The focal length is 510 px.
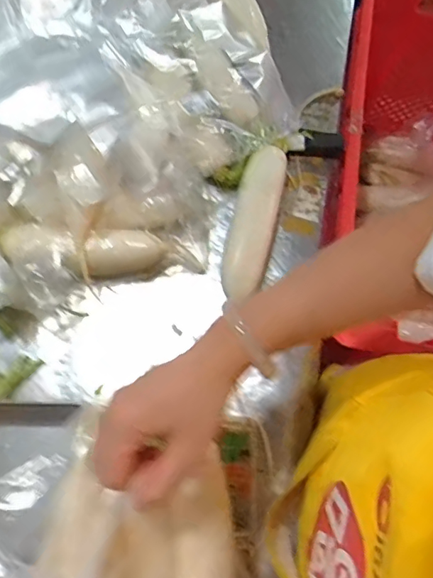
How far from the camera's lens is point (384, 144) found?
3.115 ft

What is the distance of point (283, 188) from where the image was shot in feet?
2.362

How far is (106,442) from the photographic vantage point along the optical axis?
34.5 cm

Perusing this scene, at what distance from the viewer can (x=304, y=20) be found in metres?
0.851

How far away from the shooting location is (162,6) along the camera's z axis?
67.4cm

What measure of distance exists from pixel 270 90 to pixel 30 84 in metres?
0.326

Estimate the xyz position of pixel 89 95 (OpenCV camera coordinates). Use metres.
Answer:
(-0.162, -0.245, 0.631)

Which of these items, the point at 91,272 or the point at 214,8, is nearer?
the point at 91,272

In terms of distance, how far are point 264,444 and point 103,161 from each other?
392 mm

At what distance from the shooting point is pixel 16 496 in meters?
0.353

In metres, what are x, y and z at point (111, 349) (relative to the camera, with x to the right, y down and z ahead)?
(-0.137, 0.079, 0.670)

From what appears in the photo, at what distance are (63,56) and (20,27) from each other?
0.065 m

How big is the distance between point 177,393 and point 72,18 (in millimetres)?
540

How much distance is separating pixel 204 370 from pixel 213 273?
345 mm

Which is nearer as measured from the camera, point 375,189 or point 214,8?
point 214,8

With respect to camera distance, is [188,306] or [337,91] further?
[337,91]

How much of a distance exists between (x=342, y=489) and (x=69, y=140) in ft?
1.599

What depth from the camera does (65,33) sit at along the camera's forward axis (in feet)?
2.100

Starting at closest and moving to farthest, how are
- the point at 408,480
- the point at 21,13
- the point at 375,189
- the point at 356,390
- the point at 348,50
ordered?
the point at 408,480, the point at 356,390, the point at 21,13, the point at 348,50, the point at 375,189

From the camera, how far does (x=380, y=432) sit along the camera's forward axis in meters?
0.370

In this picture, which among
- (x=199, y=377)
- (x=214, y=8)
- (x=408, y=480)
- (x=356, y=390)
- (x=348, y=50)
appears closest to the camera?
(x=408, y=480)

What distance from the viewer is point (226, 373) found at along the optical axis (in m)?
0.365

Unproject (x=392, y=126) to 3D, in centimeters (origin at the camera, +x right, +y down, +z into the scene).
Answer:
(39.4, -36.4, 110.9)
